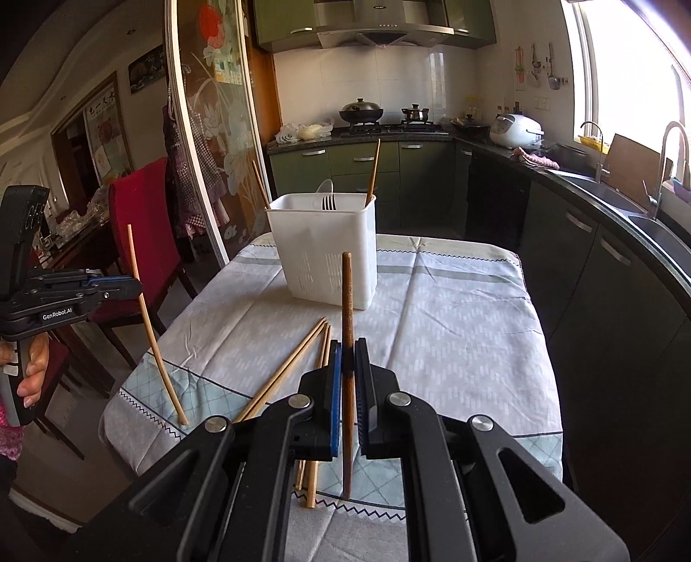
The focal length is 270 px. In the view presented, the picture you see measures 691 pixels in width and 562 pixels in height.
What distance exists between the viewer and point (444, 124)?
179.8 centimetres

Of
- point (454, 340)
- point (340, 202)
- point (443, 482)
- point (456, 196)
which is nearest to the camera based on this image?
point (443, 482)

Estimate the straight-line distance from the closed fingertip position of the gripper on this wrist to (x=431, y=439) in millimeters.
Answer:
72

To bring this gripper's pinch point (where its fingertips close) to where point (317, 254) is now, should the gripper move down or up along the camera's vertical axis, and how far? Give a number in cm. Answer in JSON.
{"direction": "up", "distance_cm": 7.8}

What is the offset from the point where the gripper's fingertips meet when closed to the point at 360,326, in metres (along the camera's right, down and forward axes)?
(0.024, 0.021, 0.241)

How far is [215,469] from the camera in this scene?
0.052 m

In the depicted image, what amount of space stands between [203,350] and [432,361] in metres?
0.330

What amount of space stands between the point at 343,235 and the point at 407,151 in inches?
62.02

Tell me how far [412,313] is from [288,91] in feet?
7.323

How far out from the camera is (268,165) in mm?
1674

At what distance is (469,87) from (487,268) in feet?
7.342

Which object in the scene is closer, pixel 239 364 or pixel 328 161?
pixel 239 364

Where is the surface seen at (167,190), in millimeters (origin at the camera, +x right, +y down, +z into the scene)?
(-992, -536, 1194)

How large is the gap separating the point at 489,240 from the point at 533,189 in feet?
1.670

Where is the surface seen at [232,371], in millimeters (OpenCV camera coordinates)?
(-150, 116, 325)

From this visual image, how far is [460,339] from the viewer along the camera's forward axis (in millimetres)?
329

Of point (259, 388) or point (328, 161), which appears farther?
point (328, 161)

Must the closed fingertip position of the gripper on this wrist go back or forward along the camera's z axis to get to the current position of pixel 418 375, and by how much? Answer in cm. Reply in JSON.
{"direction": "forward", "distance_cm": 16.5}

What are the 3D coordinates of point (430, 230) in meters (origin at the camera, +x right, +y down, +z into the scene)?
(0.682, -0.427, 1.968)

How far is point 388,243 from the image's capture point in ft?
1.786

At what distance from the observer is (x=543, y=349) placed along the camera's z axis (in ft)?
0.942

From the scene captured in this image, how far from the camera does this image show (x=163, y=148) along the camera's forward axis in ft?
6.516

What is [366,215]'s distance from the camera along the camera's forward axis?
1.006 feet

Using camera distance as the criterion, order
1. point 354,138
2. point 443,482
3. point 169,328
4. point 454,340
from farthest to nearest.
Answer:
point 354,138
point 169,328
point 454,340
point 443,482

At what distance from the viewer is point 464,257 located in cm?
48.0

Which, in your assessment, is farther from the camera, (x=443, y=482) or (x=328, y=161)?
(x=328, y=161)

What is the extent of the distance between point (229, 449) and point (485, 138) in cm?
193.4
